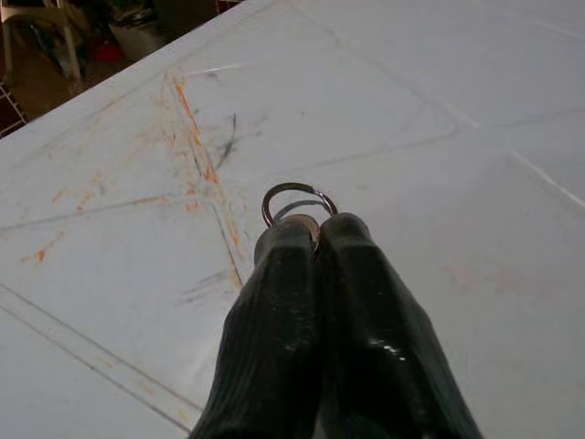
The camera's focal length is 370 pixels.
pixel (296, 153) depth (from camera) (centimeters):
15.5
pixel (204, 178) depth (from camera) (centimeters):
14.9
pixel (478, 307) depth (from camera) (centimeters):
9.9
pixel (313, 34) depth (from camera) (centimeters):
24.7
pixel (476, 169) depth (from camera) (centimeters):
13.8
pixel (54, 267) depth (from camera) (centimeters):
12.4
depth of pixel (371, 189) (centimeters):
13.4
